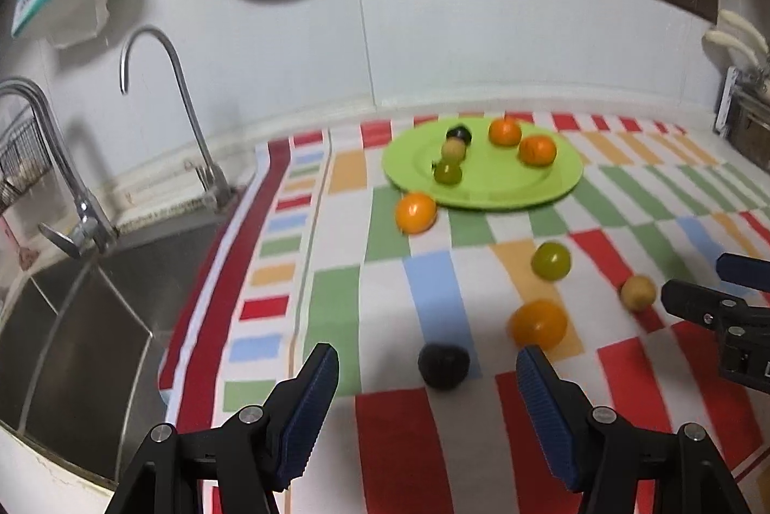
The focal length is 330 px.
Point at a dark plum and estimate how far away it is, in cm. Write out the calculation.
Location: (442, 365)
Edge pixels: (418, 365), (468, 369)
Apparent size = √((468 - 418)² + (369 - 365)²) = 50 px
True size ≈ 2.7 cm
Depth = focal length · true size / apparent size = 330 · 2.7 / 50 = 17.8 cm
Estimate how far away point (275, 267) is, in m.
0.26
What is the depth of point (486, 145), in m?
0.39
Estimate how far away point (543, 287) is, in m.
0.23
